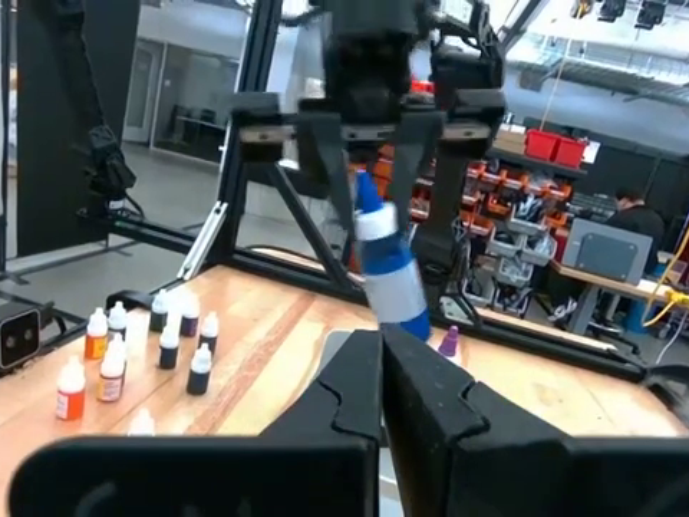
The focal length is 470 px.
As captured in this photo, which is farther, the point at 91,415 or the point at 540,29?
the point at 540,29

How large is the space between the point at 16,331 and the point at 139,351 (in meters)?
0.115

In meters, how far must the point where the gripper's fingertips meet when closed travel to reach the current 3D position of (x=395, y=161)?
0.206

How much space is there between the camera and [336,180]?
286 millimetres

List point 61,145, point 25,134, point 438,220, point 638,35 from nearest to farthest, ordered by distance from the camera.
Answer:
1. point 438,220
2. point 25,134
3. point 61,145
4. point 638,35

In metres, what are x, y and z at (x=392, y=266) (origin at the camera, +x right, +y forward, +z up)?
(0.029, 0.288, -0.005)

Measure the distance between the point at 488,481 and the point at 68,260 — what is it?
9.376 ft

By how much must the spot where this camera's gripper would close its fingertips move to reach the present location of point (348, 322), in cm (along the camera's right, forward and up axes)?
(-0.3, 58.1, -7.5)

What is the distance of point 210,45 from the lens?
4.067m

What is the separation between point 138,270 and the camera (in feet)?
8.458

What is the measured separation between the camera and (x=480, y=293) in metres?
2.202

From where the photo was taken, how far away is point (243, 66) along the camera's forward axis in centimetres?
72.1

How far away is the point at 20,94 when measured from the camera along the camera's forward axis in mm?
2072

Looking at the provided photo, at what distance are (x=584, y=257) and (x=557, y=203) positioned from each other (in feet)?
0.896

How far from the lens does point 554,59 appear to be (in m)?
3.799

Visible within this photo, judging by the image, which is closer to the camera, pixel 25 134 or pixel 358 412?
pixel 358 412

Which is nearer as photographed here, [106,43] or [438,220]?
[438,220]

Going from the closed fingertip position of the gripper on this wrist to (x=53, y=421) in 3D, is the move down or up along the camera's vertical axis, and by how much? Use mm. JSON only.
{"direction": "down", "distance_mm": 105}

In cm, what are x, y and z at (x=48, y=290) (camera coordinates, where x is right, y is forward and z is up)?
(-133.9, 207.9, -14.6)

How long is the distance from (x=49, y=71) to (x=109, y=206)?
185.4 cm

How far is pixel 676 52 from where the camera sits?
367.4 cm

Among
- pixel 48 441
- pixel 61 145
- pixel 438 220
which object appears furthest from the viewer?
pixel 61 145

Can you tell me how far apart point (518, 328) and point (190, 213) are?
2.635 meters

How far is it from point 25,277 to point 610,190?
12.538ft

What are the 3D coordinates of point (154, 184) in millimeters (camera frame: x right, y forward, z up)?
(-1448, 3537, 562)

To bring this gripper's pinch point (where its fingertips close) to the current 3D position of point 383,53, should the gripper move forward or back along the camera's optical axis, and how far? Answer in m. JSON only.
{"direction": "forward", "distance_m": 0.182}

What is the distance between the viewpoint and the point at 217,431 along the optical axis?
38.5 cm
